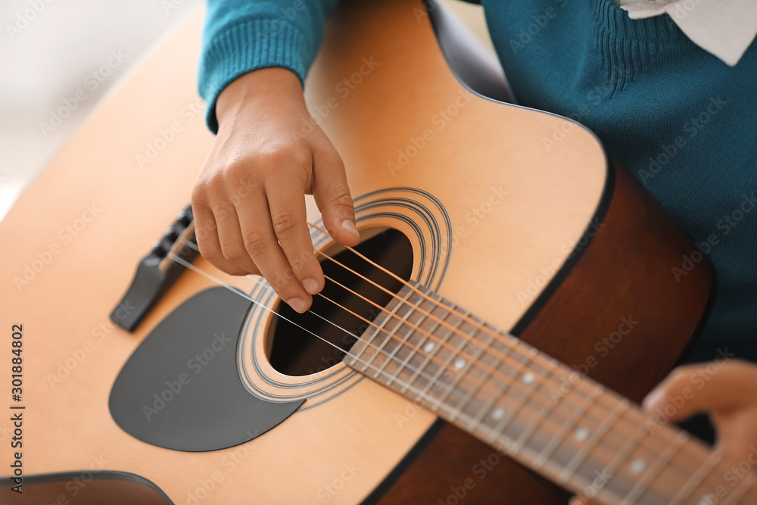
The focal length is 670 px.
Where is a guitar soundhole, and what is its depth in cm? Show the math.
Position in the image: (346, 324)
Edge pixels: (279, 371), (405, 236)
Size in the image = √((405 − 279)² + (371 − 236)²) = 185 px
Actual size ≈ 10.2 cm
Depth = focal length × actual size / size in the image = 670 × 10.2 / 185 = 36.9 cm
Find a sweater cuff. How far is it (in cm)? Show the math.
Position in the image: (247, 56)
Edge pixels: (199, 83), (299, 30)
Size in the image = √((299 − 199)² + (83 − 30)²) = 113 px
Actual size ≈ 7.1 cm
Depth = focal length × actual size / size in the image = 670 × 7.1 / 113 = 42.1 cm
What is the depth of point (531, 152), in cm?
33.6
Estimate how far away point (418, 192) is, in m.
0.360
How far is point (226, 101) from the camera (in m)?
0.403
